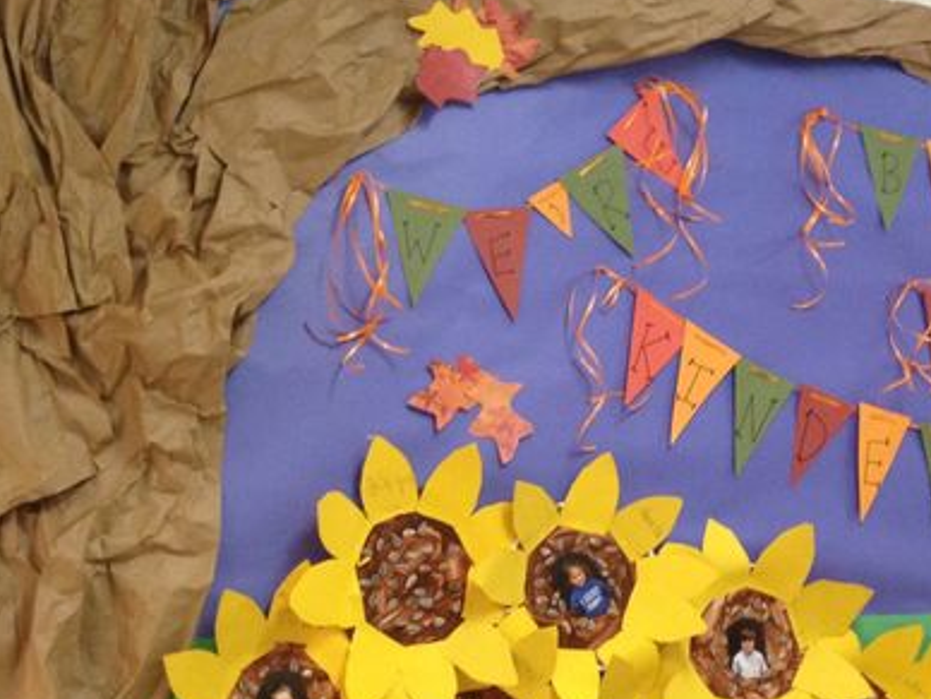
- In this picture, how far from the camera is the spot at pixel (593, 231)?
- 2.20 meters.
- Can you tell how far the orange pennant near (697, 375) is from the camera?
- 2.23 meters.
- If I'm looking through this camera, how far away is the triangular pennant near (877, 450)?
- 2.30 meters.
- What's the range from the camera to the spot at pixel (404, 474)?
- 2.11 meters.
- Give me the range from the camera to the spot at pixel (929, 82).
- 2.33 meters.
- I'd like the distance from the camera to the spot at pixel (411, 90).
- 2.13 meters.
